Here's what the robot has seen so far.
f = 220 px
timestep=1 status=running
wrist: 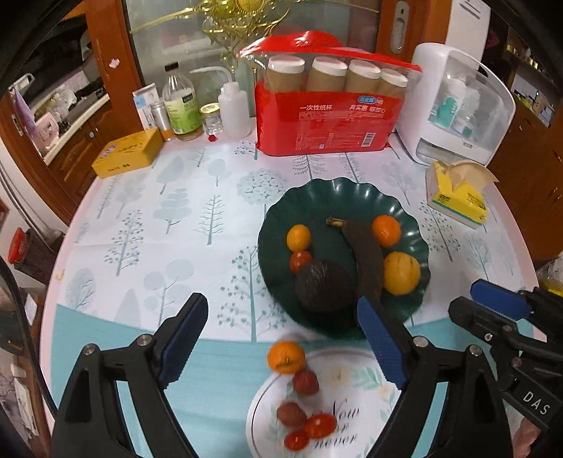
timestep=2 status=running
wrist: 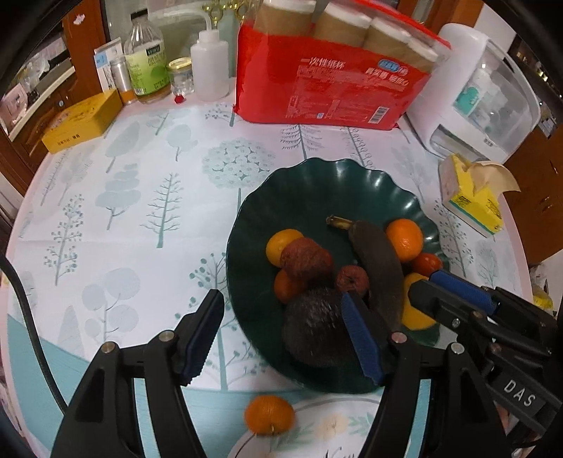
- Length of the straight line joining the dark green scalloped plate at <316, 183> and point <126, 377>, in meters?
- Estimated: 0.231 m.
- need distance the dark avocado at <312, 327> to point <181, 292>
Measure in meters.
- Just about 0.123 m.
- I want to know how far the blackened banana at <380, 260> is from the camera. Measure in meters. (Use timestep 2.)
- Looks like 0.176 m.
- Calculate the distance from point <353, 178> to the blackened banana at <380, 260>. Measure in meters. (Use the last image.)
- My estimate is 0.108 m.
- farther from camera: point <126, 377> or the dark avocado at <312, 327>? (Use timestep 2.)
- Probably the dark avocado at <312, 327>.
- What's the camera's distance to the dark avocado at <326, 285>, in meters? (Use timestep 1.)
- 0.211 m or so.
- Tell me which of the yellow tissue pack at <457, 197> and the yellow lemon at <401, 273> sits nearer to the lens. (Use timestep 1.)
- Should be the yellow lemon.
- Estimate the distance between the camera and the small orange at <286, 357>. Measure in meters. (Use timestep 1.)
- 0.195 m from the camera.
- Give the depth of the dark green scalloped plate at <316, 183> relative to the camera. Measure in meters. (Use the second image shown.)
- Roughly 0.228 m.
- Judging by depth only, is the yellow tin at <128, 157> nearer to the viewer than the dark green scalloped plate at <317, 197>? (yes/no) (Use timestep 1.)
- No.
